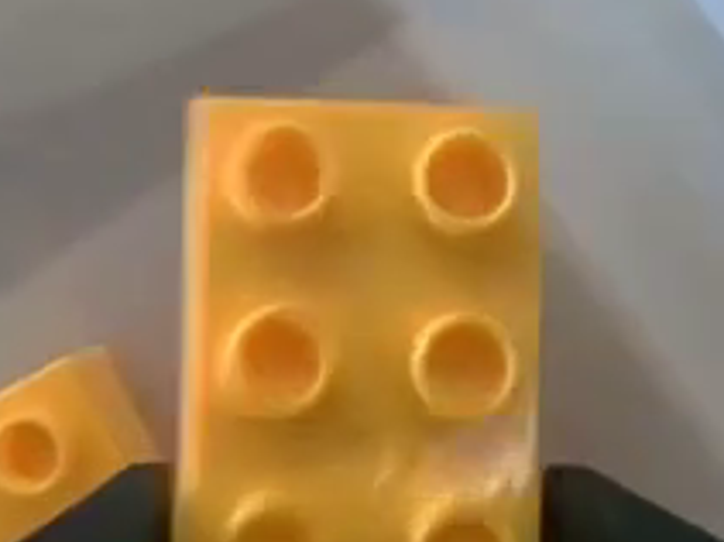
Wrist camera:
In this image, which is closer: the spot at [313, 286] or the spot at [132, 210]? The spot at [313, 286].
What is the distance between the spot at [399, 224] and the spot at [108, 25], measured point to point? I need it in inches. 2.5 inches.
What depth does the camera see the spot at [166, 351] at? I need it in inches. 5.7 inches.
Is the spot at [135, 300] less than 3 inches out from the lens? No.
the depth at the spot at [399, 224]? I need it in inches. 4.0 inches.
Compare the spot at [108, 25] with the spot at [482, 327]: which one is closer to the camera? The spot at [482, 327].
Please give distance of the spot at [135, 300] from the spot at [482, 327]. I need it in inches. 2.4 inches.
